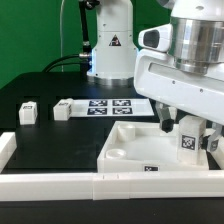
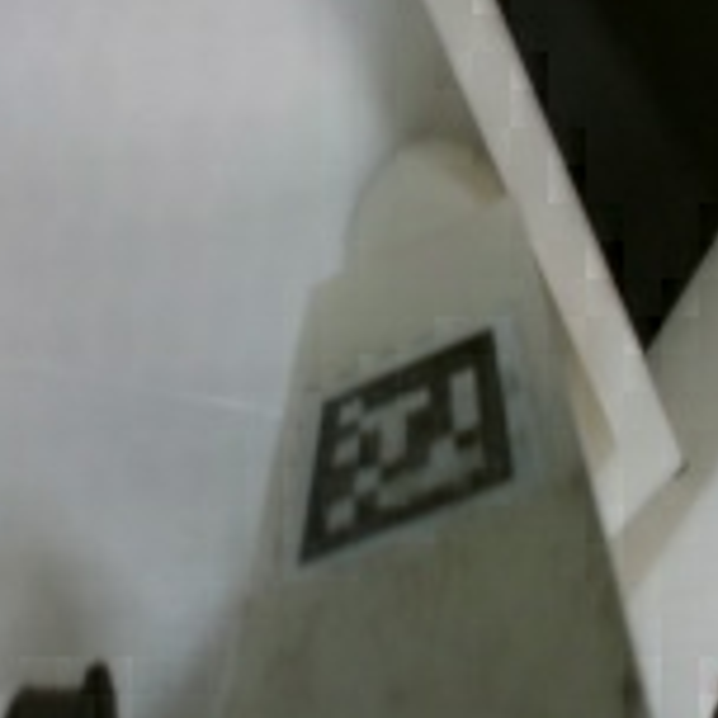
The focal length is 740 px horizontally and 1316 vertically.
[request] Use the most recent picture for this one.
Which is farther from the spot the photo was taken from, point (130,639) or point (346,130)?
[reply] point (130,639)
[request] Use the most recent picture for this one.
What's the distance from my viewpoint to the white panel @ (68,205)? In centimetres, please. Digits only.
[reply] 13.7
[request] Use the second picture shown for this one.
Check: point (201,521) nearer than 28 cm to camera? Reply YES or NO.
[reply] YES
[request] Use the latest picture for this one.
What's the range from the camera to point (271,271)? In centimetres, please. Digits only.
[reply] 13.7
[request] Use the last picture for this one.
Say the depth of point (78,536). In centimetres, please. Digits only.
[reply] 15.2
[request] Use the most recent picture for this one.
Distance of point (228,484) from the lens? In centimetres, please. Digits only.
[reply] 14.7
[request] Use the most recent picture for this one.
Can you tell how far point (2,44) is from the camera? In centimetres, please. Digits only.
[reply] 13.2
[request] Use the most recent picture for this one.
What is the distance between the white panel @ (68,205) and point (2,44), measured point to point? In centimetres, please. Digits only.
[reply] 1.9
